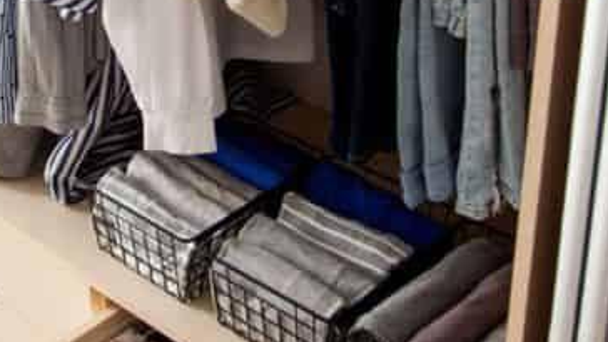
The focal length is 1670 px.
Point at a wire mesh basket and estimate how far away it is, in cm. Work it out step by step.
Position in the image: (167, 246)
Edges: (96, 241), (276, 207)
Size in the image = sqrt((276 - 96)**2 + (241 - 207)**2) = 183 px
Physical size ~ 28.5 cm
Distance from the camera = focal length * physical size / size in the image = 1670 * 28.5 / 183 = 260.1 cm
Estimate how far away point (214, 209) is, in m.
2.61
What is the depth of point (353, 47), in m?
2.41
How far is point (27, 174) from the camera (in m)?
2.98
